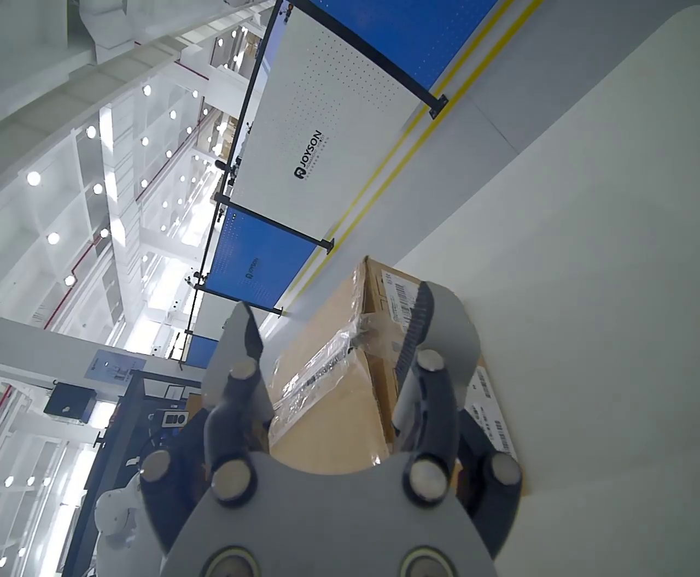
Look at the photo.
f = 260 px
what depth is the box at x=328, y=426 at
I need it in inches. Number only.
9.5

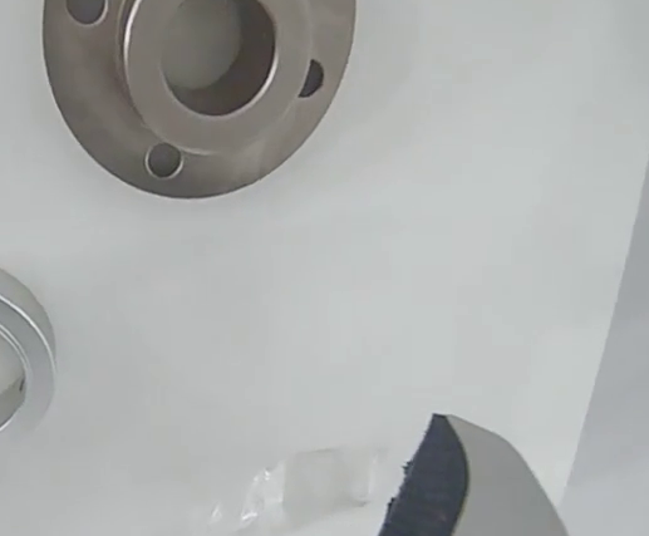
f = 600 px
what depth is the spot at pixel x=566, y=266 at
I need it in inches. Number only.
6.9

